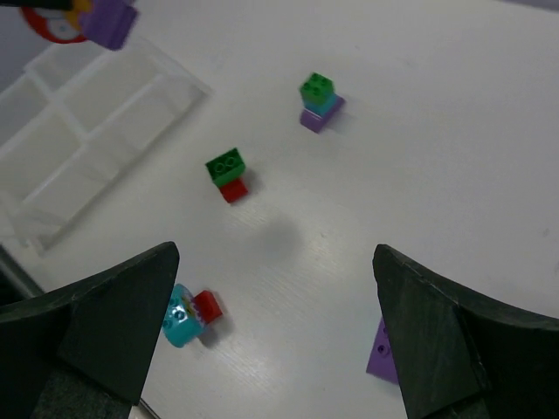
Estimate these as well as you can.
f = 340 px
Is the x-value of the purple brick at x=381, y=366 larger than that of the small green plastic brick at x=225, y=168 in the image? yes
Towing the small green plastic brick at x=225, y=168 and the purple brick at x=381, y=366 away from the lens together, is the small green plastic brick at x=225, y=168 the trailing one? no
If the arm swaps the places of the purple brick at x=381, y=366 and the small green plastic brick at x=225, y=168, which way does the small green plastic brick at x=225, y=168 travel in the image, left or right? right
If the camera may only move in a straight line, which of the small green plastic brick at x=225, y=168 or the purple brick at x=381, y=366 is the longer trip to bump? the small green plastic brick
